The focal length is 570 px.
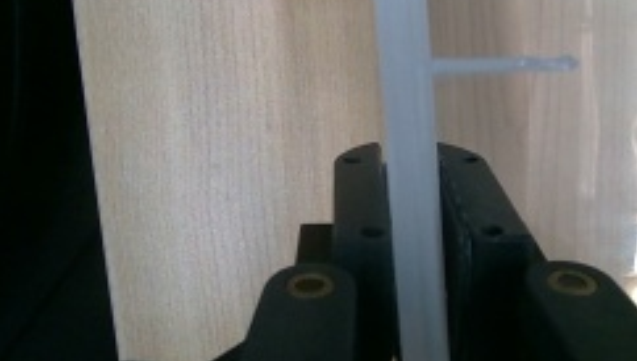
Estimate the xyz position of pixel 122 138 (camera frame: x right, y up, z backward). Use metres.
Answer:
(-0.055, 0.012, -0.166)

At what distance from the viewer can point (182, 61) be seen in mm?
161

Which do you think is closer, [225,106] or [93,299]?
[225,106]

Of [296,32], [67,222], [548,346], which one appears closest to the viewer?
[548,346]

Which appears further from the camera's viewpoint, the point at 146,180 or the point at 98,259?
the point at 98,259

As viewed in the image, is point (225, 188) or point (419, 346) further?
point (225, 188)

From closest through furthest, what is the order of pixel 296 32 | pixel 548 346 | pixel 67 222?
pixel 548 346
pixel 296 32
pixel 67 222

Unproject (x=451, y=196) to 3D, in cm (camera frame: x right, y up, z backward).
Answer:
(1.9, -0.2, -8.1)

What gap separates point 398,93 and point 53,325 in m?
0.224

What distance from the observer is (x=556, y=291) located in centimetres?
6.3

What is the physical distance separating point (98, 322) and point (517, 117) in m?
0.183

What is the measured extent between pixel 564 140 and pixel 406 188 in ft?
0.355

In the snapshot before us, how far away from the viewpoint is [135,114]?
0.539ft

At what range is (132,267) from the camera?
171 mm

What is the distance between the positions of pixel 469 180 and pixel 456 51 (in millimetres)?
79

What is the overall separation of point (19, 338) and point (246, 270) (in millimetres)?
127

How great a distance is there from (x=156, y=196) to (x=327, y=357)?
0.120 metres

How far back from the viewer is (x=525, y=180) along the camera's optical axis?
0.158 meters

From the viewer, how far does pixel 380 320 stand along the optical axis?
2.85 inches

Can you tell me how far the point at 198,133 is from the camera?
0.537ft

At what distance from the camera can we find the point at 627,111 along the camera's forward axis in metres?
0.152

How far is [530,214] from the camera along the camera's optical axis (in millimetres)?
159

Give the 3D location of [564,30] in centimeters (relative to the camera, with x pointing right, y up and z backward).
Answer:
(6.7, 4.1, -15.0)
